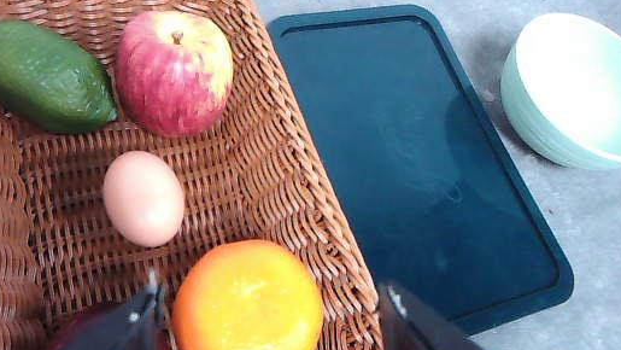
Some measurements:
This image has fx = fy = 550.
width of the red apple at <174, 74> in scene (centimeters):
6.9
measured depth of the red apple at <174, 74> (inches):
12.1
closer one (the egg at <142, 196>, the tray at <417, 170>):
egg
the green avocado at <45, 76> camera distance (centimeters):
30.5
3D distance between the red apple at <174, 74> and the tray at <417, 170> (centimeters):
20.4
